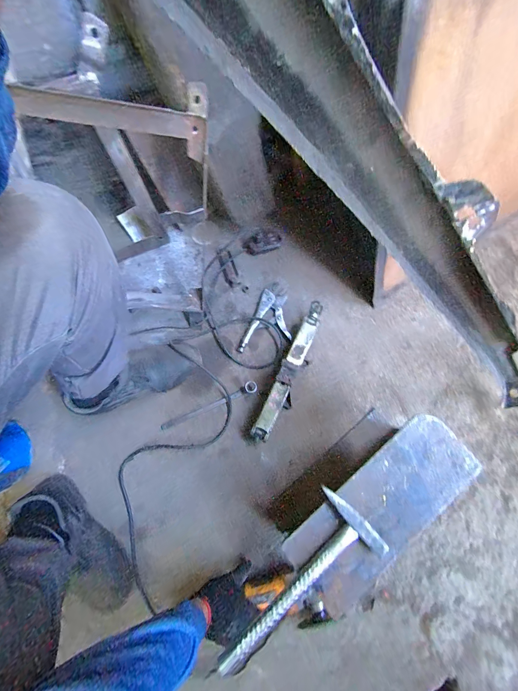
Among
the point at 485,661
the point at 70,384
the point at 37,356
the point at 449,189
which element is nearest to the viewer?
the point at 449,189

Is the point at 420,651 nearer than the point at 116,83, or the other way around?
the point at 116,83

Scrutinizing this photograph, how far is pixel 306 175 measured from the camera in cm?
69.7

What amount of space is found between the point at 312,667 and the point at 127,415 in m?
0.68

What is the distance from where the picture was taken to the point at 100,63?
50.6 centimetres

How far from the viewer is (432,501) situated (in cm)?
45.3

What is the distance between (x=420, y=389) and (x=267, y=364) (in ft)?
1.28

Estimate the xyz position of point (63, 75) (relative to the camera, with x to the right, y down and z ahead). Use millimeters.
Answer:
(-360, -499, 549)

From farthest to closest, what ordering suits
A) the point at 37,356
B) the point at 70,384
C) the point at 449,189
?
the point at 70,384 → the point at 37,356 → the point at 449,189

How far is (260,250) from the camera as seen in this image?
0.81 m

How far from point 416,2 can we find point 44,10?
1.817ft

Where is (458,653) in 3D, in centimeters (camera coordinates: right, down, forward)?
(40.7, 62.5, 60.0)

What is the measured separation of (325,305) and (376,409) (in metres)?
0.29

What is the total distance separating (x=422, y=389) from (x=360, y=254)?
37.9 cm

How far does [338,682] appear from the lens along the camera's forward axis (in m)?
0.59

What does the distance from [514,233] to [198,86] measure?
0.88 metres

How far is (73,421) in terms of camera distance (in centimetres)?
72.9

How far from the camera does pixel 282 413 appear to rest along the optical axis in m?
0.74

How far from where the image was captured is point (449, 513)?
2.161ft

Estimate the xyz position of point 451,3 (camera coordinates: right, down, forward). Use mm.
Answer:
(244, -432, 370)

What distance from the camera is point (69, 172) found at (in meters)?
0.71

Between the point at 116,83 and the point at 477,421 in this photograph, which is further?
the point at 477,421

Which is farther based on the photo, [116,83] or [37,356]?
[116,83]
